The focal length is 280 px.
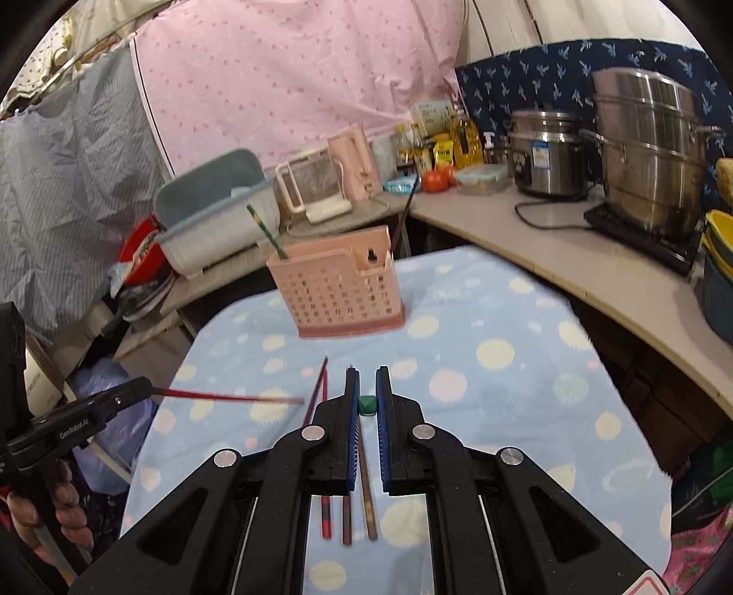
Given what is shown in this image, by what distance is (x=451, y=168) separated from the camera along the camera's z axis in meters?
0.910

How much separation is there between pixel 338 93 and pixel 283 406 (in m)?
1.097

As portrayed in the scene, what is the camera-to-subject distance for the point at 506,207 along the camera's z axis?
671 mm

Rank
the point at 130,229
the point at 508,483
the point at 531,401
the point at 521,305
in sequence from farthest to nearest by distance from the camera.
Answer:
the point at 130,229
the point at 521,305
the point at 531,401
the point at 508,483

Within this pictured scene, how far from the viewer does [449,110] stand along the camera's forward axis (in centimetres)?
106.4

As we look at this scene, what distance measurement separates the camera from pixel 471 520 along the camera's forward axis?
0.046 metres

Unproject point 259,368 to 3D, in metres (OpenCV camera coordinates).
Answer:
(-0.185, 0.102, 0.447)

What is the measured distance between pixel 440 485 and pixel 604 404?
317mm

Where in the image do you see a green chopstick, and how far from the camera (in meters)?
(367, 405), 0.117 meters

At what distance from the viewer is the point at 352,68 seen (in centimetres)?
83.7

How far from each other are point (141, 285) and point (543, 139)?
131.5 cm

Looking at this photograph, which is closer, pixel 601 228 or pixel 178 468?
pixel 178 468

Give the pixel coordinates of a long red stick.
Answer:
(229,397)

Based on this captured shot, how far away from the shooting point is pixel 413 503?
0.222 meters

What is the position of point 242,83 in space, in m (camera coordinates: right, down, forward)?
(-0.459, -0.818, 0.711)

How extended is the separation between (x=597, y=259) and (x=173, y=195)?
3.910 feet

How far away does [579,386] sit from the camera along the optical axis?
263 mm

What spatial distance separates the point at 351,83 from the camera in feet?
2.850

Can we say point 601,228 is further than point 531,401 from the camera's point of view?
Yes
